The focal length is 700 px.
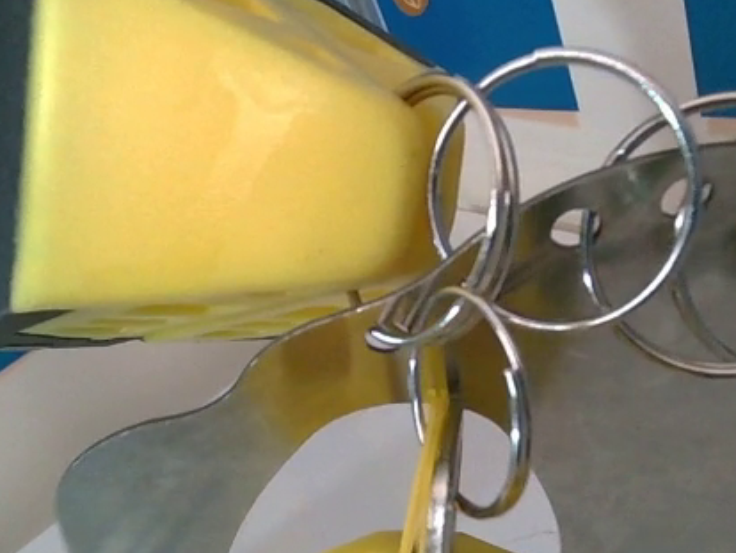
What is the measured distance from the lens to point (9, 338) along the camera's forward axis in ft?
0.29

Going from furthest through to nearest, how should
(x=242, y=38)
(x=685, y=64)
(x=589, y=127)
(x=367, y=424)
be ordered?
(x=589, y=127), (x=367, y=424), (x=685, y=64), (x=242, y=38)

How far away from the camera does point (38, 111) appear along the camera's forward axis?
6.4cm

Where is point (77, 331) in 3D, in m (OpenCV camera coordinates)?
(-0.034, 0.007, 0.084)

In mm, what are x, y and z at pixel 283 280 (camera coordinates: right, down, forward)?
(-7, 0, 63)

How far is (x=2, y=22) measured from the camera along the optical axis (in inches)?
2.92

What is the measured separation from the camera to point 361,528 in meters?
0.51

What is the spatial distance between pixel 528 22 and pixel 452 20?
104mm

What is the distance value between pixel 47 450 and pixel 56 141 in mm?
742

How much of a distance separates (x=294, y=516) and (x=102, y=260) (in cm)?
52.0

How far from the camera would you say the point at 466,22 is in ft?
2.28

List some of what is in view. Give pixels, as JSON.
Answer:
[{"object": "thin pale key", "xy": [438, 505]}, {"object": "small ring", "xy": [514, 408]}]

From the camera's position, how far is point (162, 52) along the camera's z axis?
61 mm

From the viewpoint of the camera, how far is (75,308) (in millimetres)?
68

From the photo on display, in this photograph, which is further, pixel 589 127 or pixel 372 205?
pixel 589 127

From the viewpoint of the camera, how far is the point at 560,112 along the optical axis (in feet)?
2.17

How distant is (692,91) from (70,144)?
56.7cm

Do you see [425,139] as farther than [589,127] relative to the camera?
No
